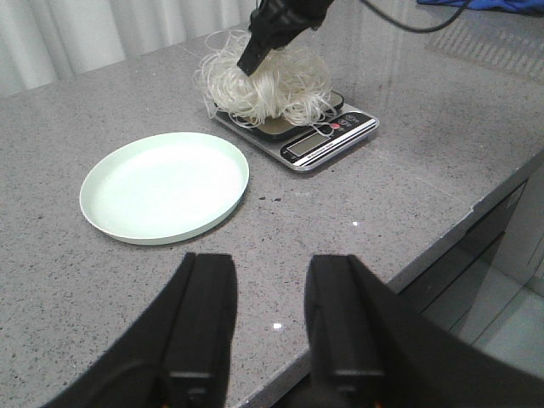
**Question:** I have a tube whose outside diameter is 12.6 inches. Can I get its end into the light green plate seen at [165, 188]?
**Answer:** No.

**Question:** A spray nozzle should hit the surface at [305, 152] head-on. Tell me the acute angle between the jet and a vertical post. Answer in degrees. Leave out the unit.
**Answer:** 4

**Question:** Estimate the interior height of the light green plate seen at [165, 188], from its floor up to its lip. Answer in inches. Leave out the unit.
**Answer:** 0.6

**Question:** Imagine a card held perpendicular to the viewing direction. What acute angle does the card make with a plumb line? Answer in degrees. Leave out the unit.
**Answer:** 42

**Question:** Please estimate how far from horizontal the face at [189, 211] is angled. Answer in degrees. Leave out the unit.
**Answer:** 2

